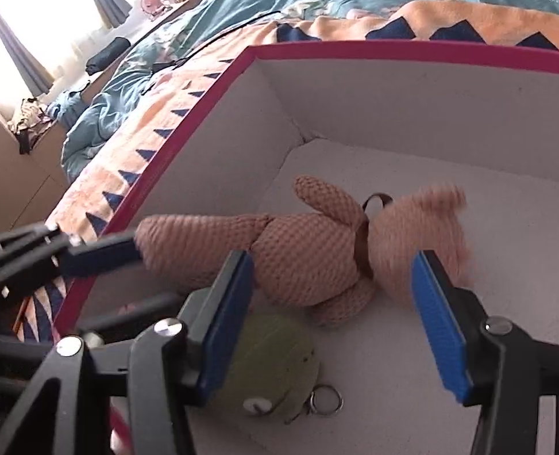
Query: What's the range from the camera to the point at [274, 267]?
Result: 18.8 cm.
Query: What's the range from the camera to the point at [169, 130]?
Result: 44.1 cm.
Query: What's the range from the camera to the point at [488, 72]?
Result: 15.0 cm.
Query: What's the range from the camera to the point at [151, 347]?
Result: 7.5 cm.
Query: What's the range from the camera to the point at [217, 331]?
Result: 8.5 cm.
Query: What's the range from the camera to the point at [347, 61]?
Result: 20.0 cm.
